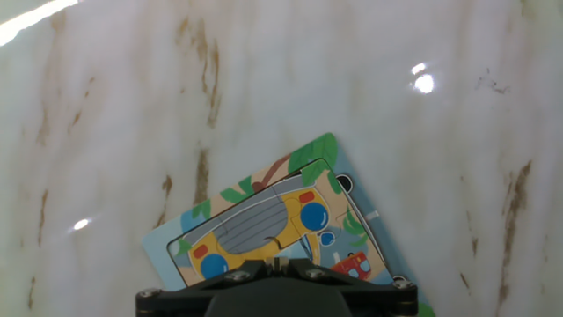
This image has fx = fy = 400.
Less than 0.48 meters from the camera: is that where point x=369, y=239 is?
Yep.
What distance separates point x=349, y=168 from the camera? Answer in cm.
26 centimeters.
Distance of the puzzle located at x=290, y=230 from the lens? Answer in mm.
263 millimeters.
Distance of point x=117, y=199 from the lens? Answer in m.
0.27 meters.
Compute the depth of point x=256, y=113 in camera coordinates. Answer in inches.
11 inches.
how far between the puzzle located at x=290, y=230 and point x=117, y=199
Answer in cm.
12 centimeters.
